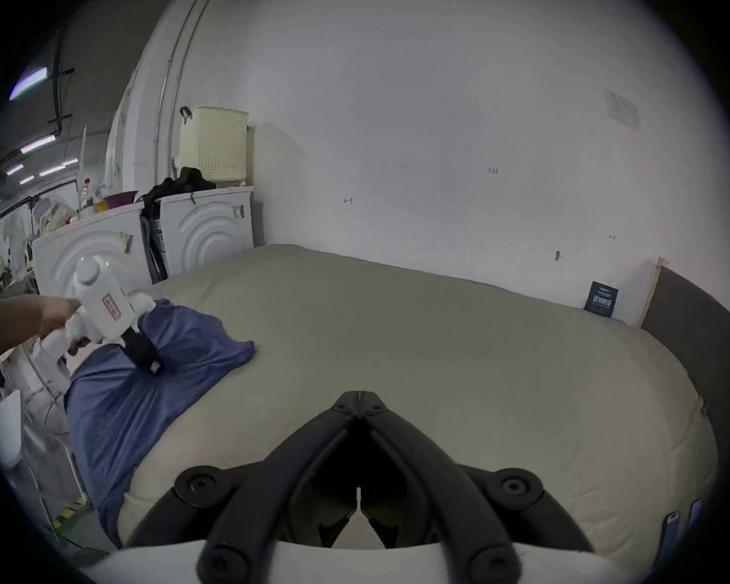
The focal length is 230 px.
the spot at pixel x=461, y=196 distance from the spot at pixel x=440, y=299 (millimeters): 463
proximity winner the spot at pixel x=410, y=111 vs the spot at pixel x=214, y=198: spot at pixel x=410, y=111
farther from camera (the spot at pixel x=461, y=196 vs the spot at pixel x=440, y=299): spot at pixel x=461, y=196
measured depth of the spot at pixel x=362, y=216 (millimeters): 1046
